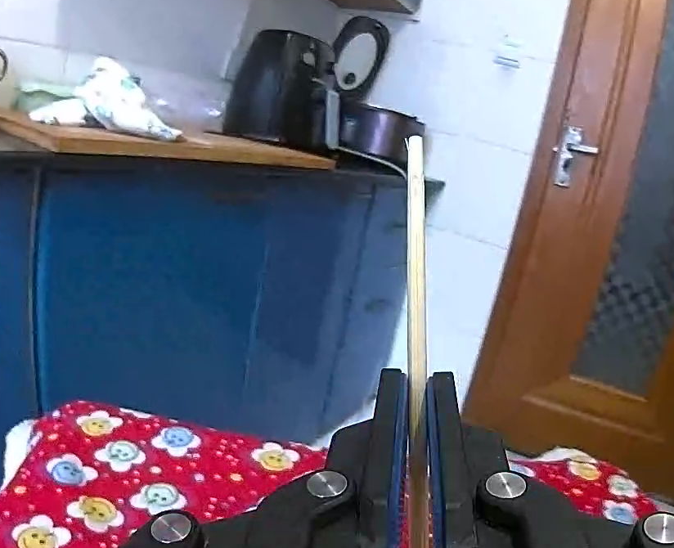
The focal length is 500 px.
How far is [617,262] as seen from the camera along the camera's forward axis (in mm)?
1293

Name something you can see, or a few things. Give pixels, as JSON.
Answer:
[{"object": "thin wooden chopstick", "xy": [417, 283]}]

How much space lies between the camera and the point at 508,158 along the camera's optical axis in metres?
1.430

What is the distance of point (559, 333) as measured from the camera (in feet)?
4.597

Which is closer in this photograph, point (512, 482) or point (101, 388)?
point (512, 482)

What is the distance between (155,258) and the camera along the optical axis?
713 millimetres

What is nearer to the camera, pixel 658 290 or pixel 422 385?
pixel 422 385

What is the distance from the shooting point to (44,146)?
1.631 ft

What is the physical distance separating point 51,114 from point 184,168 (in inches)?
8.57

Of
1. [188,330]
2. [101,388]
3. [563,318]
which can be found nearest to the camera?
[101,388]

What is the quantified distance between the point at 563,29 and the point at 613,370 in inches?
41.26

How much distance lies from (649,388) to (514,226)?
659mm

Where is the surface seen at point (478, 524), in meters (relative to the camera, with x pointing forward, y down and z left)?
(0.073, 0.041, -0.022)

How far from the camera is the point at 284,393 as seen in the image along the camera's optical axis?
1.167m

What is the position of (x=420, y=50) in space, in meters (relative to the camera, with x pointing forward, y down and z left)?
(1.525, -0.732, -0.254)

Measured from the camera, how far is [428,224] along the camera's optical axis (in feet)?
5.217

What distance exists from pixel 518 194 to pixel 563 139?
21.8 centimetres

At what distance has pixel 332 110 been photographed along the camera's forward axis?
1.153m
